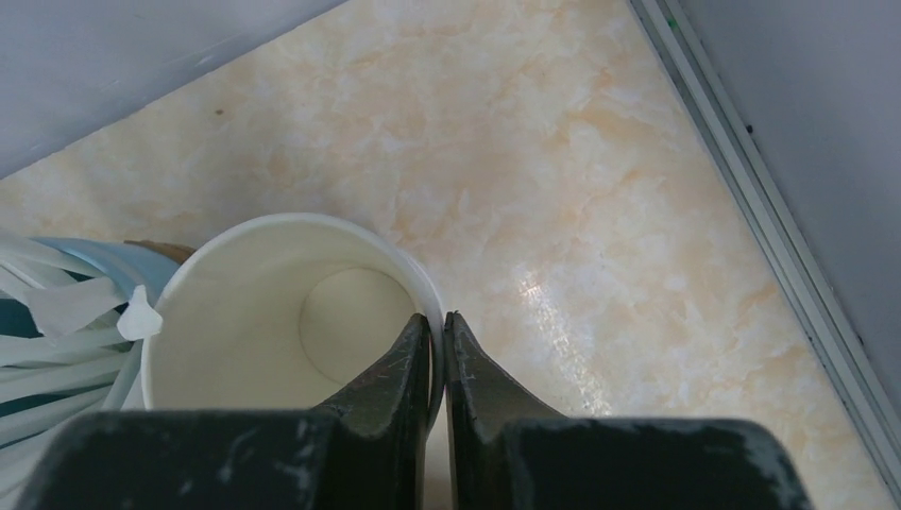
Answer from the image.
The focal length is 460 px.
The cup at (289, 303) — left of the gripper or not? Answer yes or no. yes
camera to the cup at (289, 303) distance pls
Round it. 7 inches
